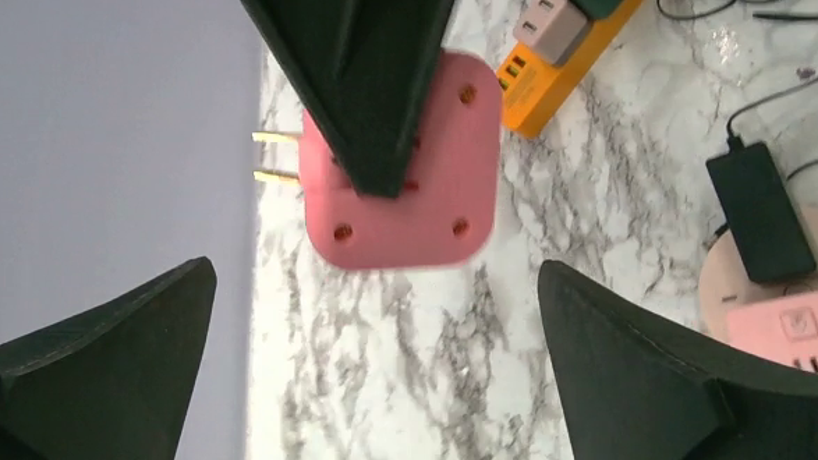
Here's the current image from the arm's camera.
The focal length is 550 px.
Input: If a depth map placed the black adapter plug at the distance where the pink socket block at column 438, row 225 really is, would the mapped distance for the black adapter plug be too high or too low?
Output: too low
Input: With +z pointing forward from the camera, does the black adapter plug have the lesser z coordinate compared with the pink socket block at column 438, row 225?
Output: no
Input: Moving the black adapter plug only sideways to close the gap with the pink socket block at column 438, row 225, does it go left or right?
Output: left
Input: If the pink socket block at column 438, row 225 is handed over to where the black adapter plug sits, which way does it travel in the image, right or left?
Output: right
